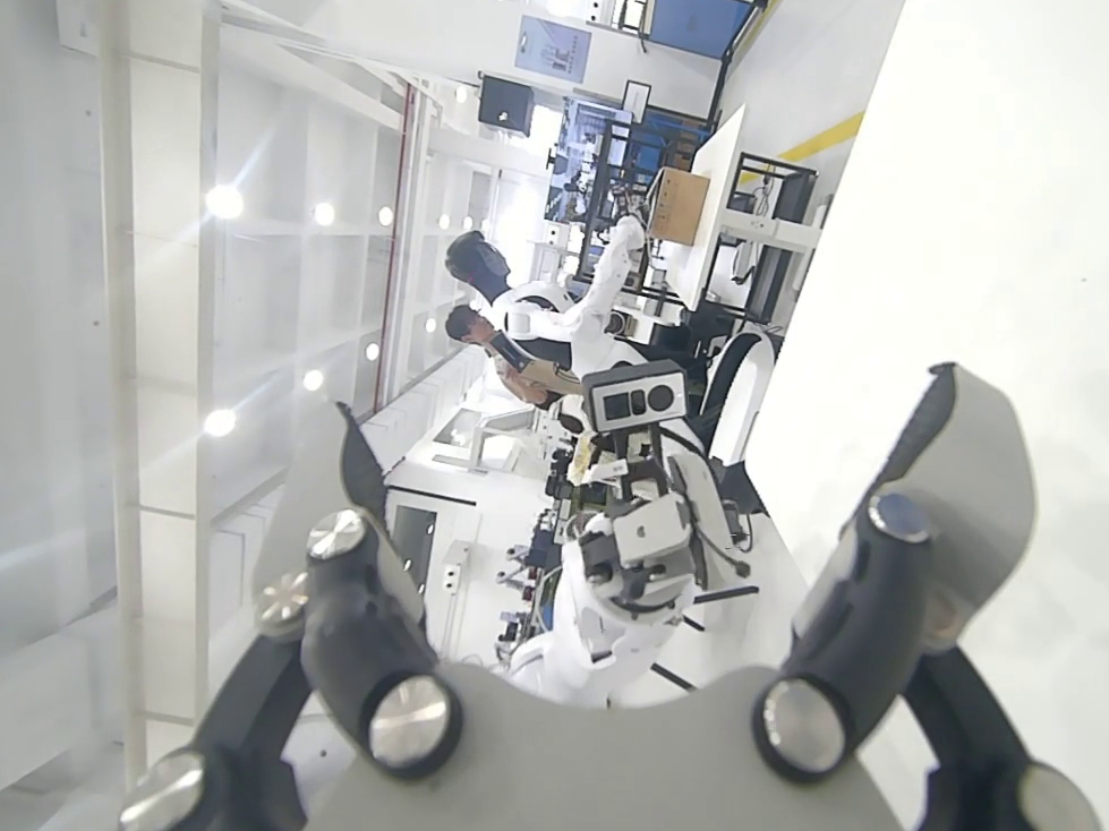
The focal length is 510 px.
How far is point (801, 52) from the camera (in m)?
2.905
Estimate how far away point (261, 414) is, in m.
4.184
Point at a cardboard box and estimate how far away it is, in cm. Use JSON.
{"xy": [679, 191], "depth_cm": 164.5}
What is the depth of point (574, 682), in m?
0.445
